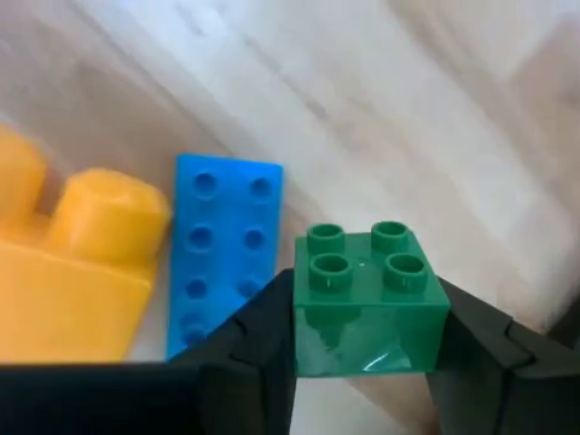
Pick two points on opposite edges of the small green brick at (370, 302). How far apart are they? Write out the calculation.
Physical size ~ 3.5 cm
Edges: (368, 233), (374, 373)
Apparent size = sqrt((374 - 368)**2 + (373 - 233)**2) = 140 px
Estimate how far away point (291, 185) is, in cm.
14.0
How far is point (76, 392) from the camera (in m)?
0.04
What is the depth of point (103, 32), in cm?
11.3
